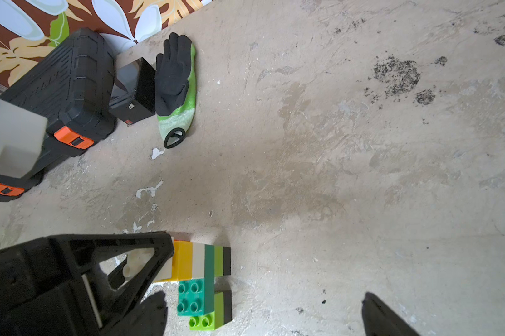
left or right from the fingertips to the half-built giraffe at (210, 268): Left
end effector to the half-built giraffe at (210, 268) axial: 10.3 centimetres
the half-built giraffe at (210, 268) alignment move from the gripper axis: Left 5.4 centimetres, down 8.8 centimetres
